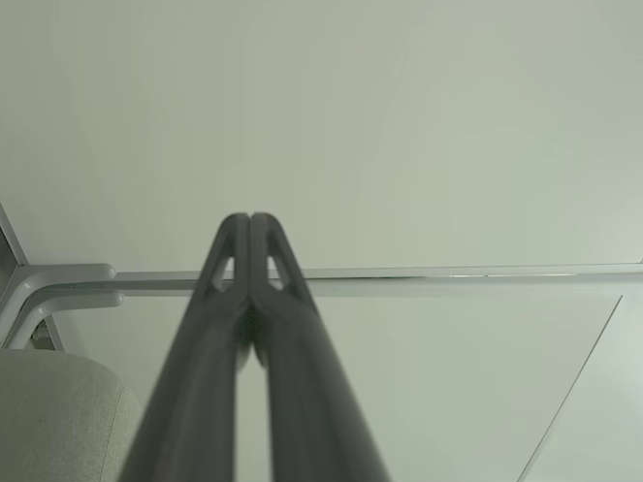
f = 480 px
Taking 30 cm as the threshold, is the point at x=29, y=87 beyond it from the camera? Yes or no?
yes
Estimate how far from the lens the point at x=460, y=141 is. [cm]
75.5
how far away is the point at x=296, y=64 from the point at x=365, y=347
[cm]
67.0
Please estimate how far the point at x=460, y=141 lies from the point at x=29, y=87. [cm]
65.3
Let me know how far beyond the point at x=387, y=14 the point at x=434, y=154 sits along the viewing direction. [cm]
15.8
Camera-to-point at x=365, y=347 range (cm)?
109.4
